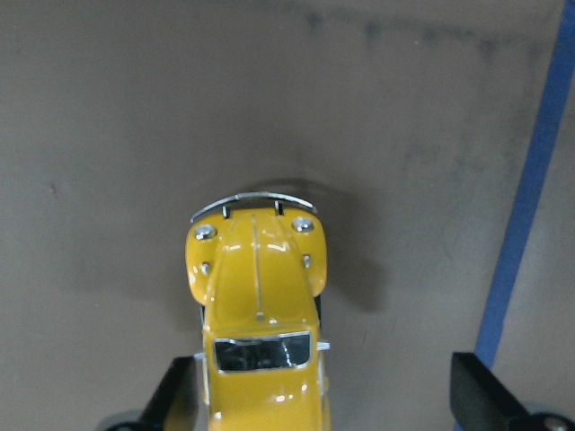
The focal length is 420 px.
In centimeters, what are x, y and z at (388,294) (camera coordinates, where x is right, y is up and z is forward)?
(3.9, -3.4, 17.0)

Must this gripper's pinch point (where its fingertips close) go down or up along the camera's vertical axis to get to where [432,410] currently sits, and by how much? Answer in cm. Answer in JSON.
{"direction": "down", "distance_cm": 3.0}

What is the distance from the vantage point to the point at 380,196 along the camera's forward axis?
0.519ft

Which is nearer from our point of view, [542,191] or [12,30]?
[12,30]

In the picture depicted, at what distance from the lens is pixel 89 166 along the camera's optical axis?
0.146 meters

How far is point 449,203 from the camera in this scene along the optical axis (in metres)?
0.161

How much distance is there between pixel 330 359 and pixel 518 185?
10.4 centimetres

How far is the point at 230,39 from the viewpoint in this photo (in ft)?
0.456

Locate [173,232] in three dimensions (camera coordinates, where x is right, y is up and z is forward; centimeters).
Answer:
(-4.4, -0.7, 15.5)

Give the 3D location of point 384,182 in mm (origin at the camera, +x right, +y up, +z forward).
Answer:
(35, 11, 157)

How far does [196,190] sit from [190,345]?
0.211ft

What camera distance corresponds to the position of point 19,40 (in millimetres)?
134

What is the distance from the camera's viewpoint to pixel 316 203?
0.514ft

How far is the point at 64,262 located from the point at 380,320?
12.6 centimetres

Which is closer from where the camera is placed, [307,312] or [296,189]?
[307,312]

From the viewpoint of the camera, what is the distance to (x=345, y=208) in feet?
0.519

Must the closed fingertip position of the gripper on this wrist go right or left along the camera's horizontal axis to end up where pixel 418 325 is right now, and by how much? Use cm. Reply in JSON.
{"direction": "right", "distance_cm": 4.2}

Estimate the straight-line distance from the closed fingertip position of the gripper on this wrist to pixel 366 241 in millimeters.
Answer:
52

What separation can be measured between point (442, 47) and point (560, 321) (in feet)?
0.423

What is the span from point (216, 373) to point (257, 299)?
0.084 feet

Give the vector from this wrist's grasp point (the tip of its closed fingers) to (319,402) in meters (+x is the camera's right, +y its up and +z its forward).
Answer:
(-0.002, -0.001, -0.026)

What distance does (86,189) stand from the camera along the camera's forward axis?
14.8 cm

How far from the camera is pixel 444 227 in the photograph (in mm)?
164
